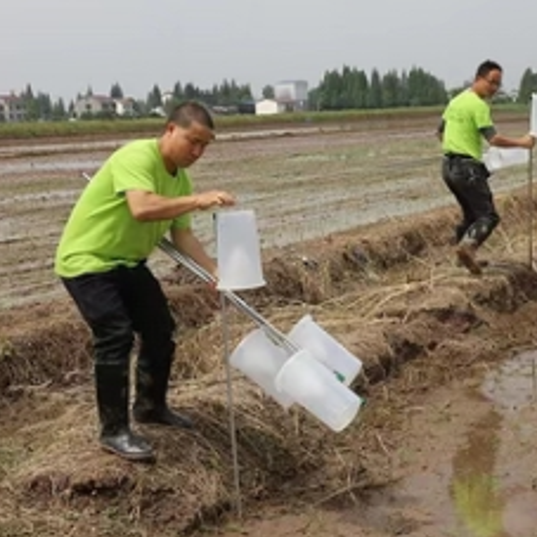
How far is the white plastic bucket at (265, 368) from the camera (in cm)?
412.1
